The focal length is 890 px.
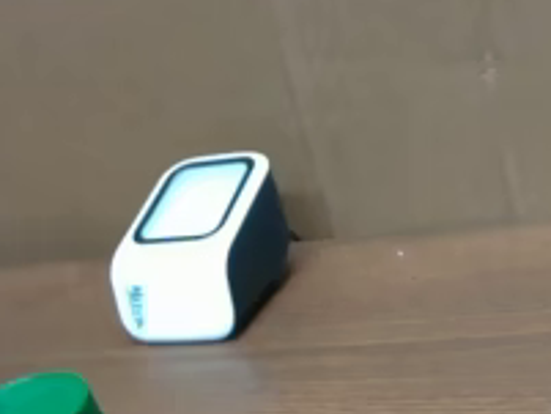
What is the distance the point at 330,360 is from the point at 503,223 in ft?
0.638

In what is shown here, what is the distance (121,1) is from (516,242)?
34.7 centimetres

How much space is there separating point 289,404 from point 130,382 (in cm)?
12.5

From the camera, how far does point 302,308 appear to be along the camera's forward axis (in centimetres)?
60.4

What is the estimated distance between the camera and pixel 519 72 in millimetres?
592

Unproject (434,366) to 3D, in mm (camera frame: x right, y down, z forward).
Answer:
(89, 88, 484)

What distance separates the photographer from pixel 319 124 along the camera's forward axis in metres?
0.678

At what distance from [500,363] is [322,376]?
104 millimetres

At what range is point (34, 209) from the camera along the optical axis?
842 mm

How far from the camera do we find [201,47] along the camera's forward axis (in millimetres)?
696

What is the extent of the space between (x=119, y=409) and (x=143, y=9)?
0.310 meters

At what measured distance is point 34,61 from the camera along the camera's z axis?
2.532 ft

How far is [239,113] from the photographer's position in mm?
704

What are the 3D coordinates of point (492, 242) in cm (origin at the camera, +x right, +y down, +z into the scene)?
(15.3, 2.5, 61.1)

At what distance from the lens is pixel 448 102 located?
624 mm

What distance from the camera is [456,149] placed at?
0.635m

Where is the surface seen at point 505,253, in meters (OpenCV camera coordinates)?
(0.157, 0.031, 0.591)
